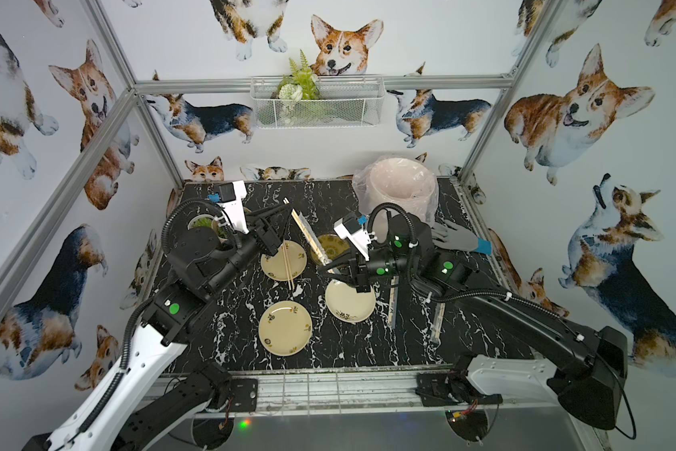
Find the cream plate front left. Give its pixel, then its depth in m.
(284, 325), 0.857 m
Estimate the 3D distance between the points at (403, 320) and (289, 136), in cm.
74.1
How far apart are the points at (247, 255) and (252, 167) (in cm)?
80.3
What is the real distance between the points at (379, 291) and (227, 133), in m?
0.773
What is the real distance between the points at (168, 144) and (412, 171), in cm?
89.0
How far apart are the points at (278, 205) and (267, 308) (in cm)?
42.3
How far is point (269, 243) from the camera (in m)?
0.547
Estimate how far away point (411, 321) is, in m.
0.875
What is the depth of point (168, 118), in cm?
104.9
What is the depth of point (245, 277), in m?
0.974
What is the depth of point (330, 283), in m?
0.935
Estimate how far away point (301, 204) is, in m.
1.168
